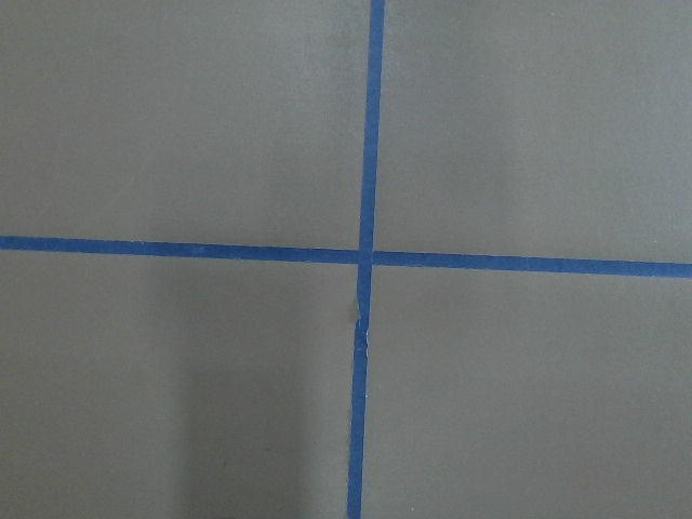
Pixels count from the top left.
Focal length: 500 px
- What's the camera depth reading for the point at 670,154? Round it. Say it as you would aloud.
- Thirty-six centimetres
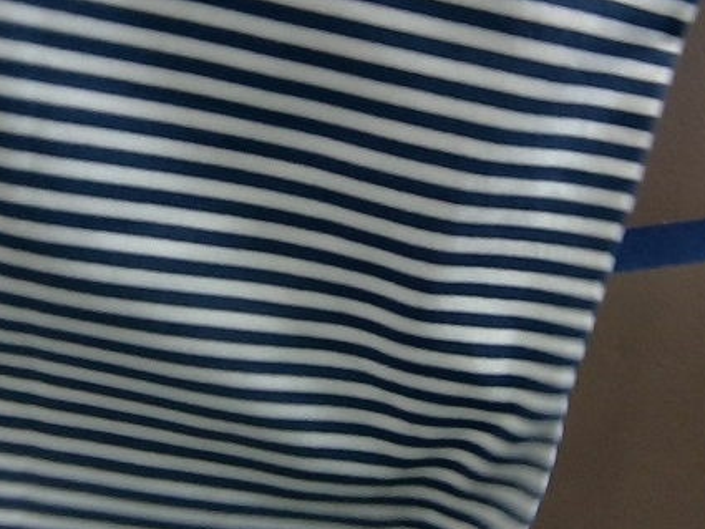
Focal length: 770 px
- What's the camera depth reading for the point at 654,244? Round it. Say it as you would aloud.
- Seventeen centimetres
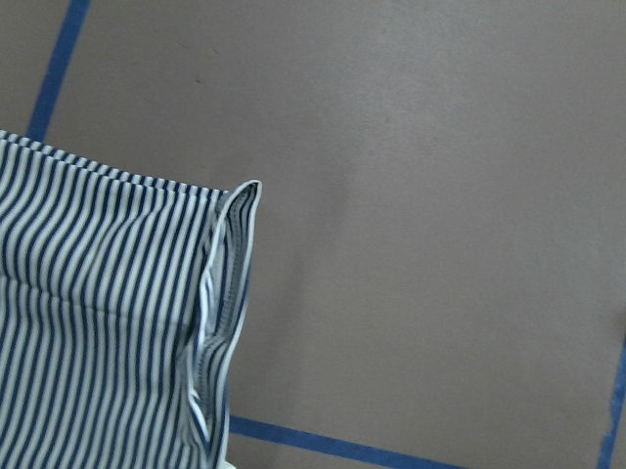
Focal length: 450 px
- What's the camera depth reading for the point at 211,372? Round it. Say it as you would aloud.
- Twenty-five centimetres
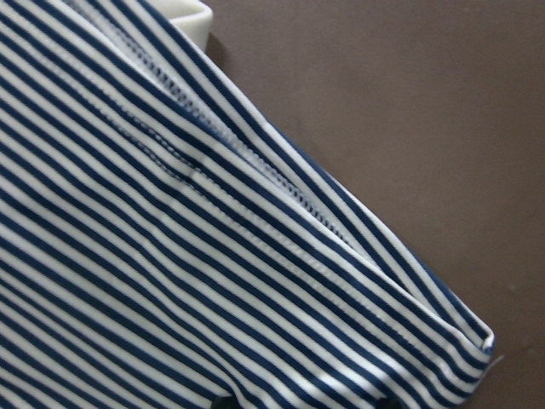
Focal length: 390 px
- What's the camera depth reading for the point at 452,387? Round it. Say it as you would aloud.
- Fourteen centimetres
